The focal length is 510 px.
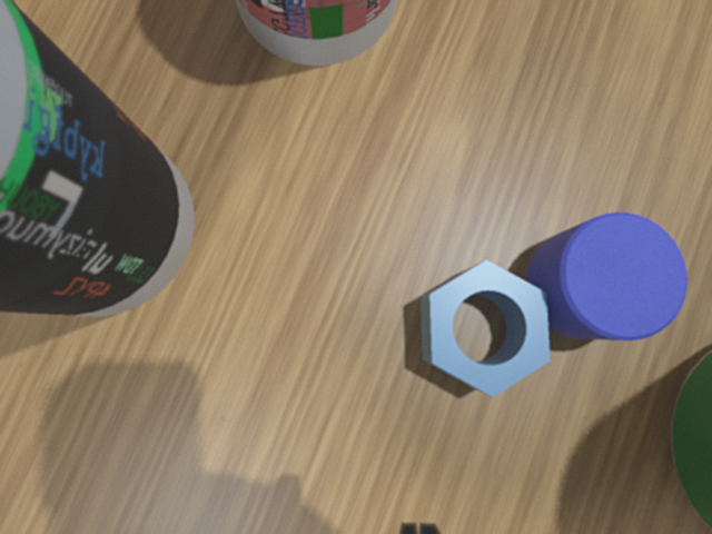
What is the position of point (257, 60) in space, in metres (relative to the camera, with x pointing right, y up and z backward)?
(-0.032, 0.066, -0.163)

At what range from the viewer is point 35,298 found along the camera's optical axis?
0.338 feet

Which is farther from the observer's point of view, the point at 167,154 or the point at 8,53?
the point at 167,154

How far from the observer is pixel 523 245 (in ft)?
0.520

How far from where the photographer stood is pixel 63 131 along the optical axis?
0.270 ft

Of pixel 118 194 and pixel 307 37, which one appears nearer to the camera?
pixel 118 194

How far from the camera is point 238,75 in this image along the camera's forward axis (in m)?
0.162

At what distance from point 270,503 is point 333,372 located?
4.1 cm

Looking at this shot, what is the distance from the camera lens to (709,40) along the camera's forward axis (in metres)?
0.169

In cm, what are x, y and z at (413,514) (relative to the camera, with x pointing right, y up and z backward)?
(1.7, -7.2, -14.7)

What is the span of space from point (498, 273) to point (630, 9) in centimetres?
10.6

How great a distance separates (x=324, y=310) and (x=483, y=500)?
0.073m

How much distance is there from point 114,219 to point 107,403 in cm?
7.0

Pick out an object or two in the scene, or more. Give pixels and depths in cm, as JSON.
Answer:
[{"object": "nut", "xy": [520, 328], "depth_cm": 14.3}, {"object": "cylinder", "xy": [611, 278], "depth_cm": 13.1}]

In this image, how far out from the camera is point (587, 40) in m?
0.168

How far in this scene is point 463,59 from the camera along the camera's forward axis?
165 millimetres

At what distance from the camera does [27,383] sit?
0.488ft

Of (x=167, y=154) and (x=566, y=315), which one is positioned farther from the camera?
(x=167, y=154)
